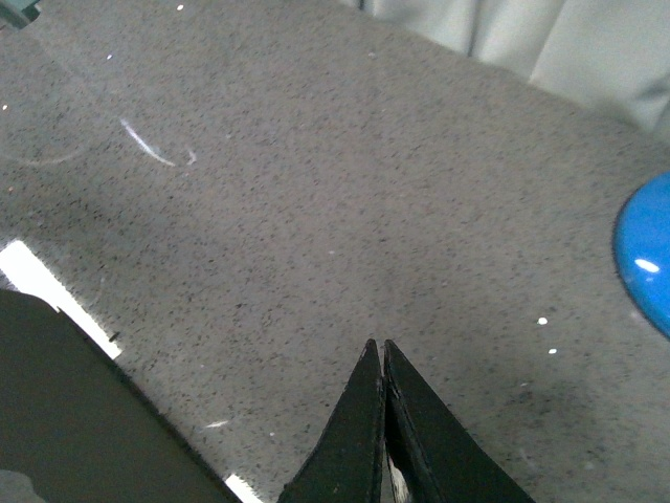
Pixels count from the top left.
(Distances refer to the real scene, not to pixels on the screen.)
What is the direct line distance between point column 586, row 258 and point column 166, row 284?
28.0 cm

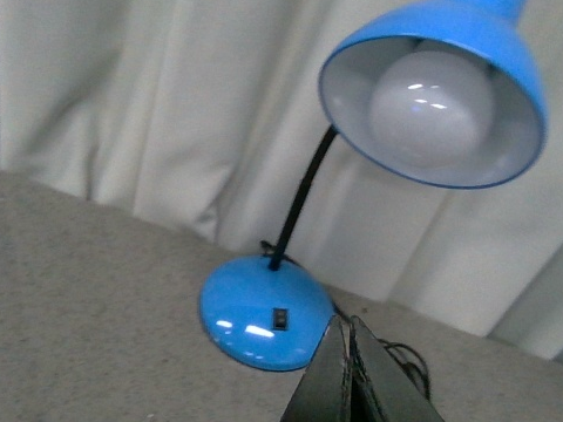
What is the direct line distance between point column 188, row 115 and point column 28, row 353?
24.4 cm

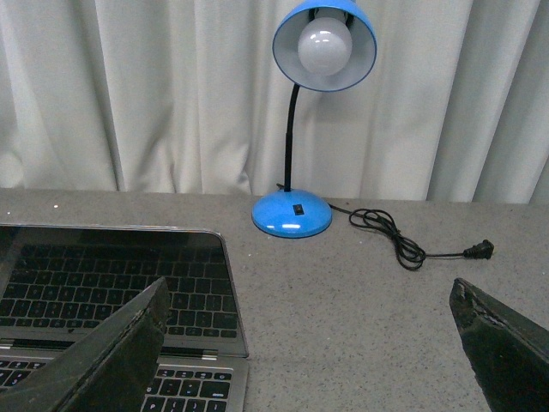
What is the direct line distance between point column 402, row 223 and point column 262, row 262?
26.3 cm

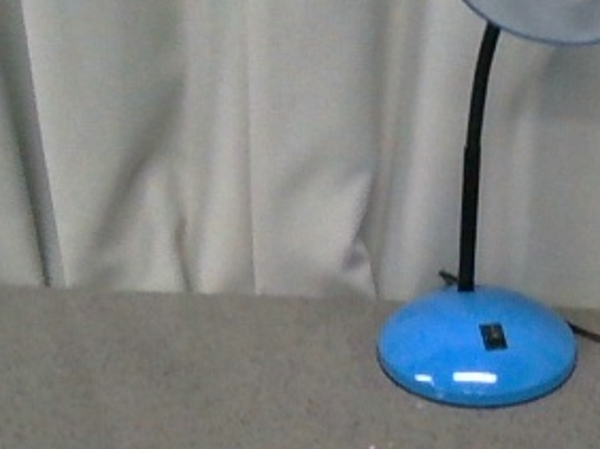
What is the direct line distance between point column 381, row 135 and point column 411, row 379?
18.7 cm

